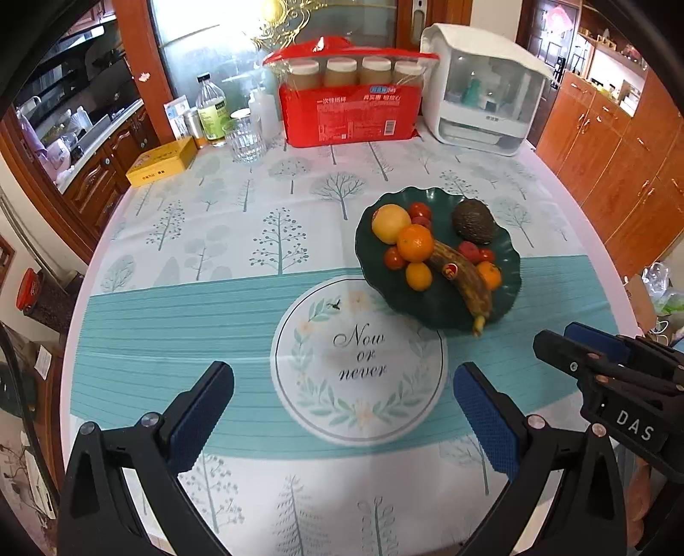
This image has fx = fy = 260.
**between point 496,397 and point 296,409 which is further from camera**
Point 296,409.

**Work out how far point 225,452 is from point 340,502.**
0.138 m.

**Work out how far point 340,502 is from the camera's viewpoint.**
0.209 m.

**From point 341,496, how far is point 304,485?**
0.041 m.

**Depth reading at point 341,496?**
0.213 m.

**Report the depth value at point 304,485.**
0.219 m.

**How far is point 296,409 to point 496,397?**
0.230 m.

